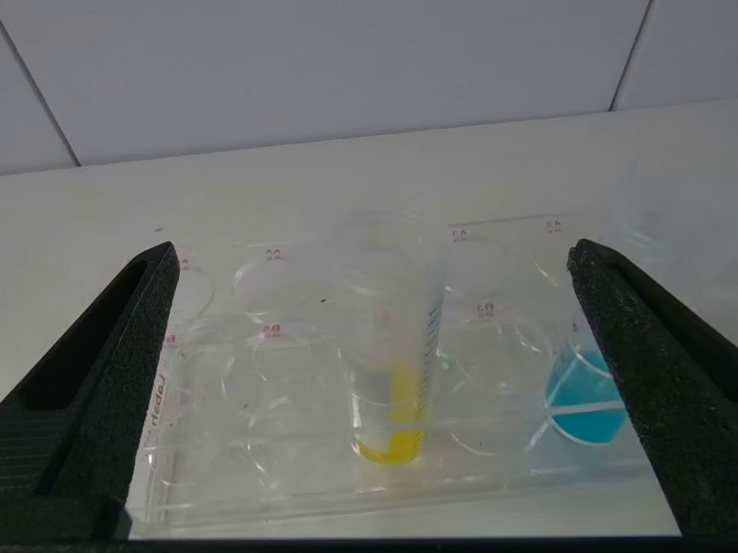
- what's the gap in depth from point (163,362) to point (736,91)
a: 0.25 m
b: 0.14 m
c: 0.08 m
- b
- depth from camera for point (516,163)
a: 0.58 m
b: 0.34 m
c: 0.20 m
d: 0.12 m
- b
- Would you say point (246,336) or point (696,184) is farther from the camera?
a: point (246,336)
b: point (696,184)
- b
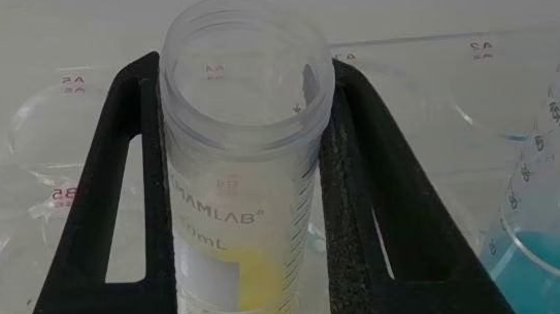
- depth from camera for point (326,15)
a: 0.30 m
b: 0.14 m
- a
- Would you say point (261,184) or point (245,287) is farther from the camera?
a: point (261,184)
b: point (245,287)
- b
